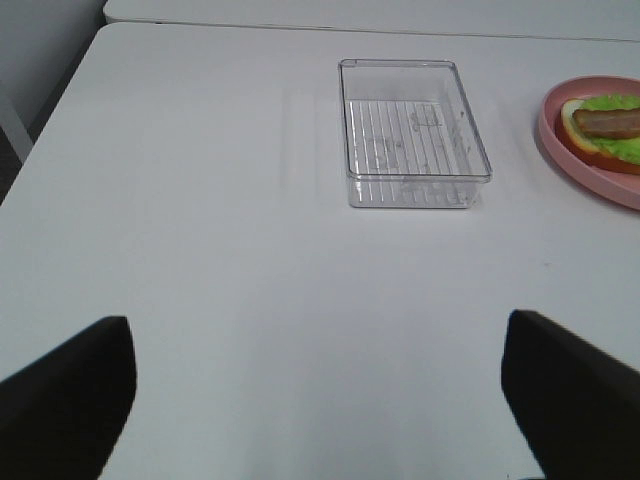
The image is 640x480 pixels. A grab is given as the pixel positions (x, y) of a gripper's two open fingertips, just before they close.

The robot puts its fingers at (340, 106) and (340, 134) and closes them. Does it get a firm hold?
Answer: No

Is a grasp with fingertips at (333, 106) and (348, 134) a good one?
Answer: No

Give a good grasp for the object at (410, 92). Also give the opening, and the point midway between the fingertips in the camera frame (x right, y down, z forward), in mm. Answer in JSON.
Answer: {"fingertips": [[438, 140], [491, 150]], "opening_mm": 55, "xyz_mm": [153, -76, 517]}

